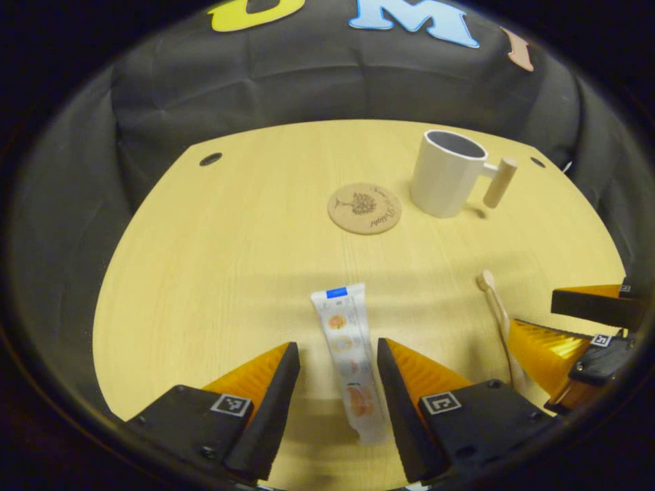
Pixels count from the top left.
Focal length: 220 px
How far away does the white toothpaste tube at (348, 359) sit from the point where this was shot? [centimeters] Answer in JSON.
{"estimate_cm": 15.4}
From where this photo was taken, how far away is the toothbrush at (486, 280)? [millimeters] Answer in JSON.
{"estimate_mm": 184}
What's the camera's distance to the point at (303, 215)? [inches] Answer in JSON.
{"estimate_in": 10.9}
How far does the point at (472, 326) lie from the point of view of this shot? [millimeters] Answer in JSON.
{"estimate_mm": 168}
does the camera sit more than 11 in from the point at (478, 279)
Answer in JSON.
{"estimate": false}
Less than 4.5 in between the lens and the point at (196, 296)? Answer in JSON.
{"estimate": false}
